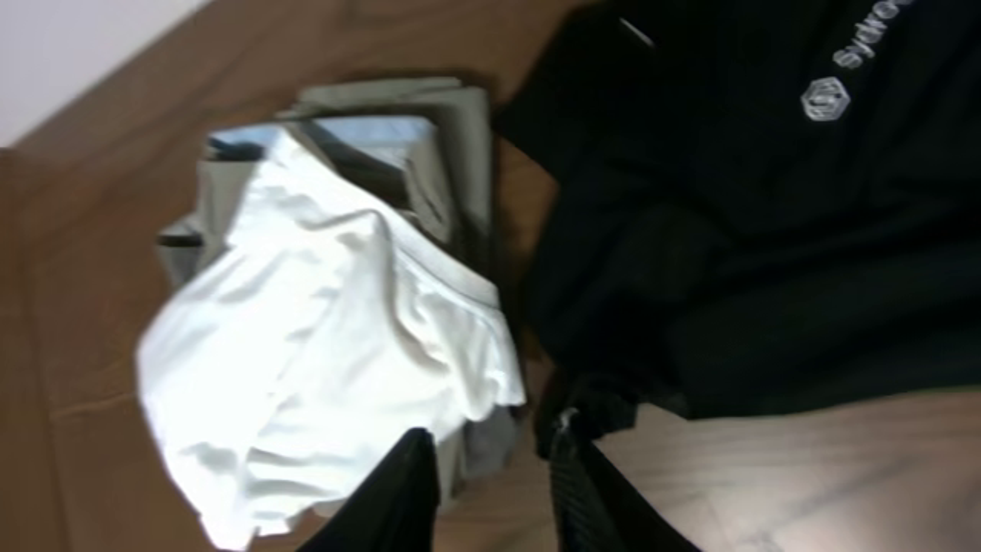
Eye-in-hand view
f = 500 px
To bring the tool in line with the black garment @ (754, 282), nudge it right.
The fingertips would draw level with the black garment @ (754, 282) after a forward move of 0.20 m.
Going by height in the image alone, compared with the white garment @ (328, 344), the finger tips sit lower.
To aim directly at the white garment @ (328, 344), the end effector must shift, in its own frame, down.
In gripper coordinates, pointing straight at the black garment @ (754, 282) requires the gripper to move down.
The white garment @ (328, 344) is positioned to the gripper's left.
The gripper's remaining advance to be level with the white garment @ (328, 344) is 0.18 m.
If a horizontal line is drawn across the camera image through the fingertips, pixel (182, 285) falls above it.
